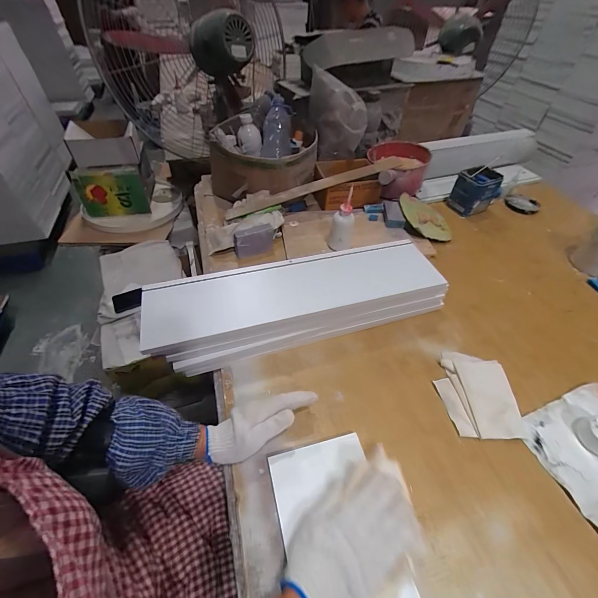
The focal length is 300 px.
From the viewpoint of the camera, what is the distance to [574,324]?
65.5 centimetres

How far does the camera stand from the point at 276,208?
0.83 meters

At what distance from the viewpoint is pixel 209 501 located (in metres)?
0.47

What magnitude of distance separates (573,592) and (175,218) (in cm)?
144.6

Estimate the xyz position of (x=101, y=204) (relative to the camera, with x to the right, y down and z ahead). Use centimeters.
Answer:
(-80.8, -38.6, 122.0)

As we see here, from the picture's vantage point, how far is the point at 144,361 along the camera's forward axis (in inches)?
32.64

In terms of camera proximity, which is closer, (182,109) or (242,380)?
(242,380)

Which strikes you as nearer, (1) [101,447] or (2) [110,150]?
(1) [101,447]

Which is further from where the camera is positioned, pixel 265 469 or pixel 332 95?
pixel 332 95

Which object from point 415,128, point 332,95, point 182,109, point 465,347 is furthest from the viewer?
point 182,109

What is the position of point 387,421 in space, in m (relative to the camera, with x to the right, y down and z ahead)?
(0.150, 0.208, 0.506)

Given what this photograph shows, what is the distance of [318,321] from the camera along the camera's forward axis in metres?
0.54

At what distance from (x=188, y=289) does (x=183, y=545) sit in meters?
0.39

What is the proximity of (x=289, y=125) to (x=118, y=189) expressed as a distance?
74.6 cm

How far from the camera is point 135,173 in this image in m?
1.17

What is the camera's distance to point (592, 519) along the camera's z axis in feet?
1.38

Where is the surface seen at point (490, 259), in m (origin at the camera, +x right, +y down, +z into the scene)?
(0.520, -0.107, 0.808)

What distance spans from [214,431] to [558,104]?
2.03m

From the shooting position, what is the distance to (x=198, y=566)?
403 millimetres

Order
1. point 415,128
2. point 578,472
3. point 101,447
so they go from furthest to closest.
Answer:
point 415,128 > point 578,472 > point 101,447

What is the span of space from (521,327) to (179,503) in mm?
742

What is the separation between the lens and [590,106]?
51.29 inches

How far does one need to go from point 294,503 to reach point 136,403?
0.824 feet
